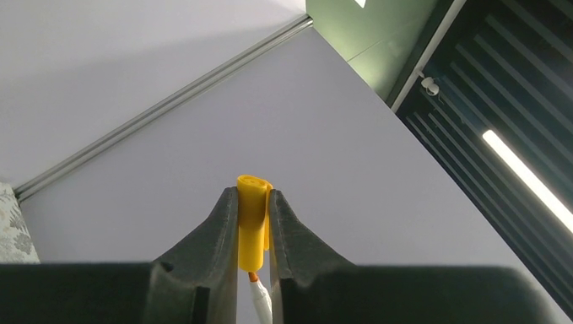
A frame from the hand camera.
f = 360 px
Give me the depth of the point at 402,206.
A: 91 cm B: 53 cm C: 18 cm D: 31 cm
A
For this image, determine the depth of the point at 364,229.
A: 44 cm B: 90 cm
B
How far back from the point at 214,115 is the point at 553,278 along the optical axis?
A: 375 cm B: 181 cm C: 778 cm D: 1616 cm
B
What's the depth to the point at 274,72?
A: 16 cm B: 103 cm C: 55 cm D: 29 cm
B
What's the camera's distance to the point at 497,130?
A: 60 cm B: 483 cm C: 241 cm D: 120 cm
C
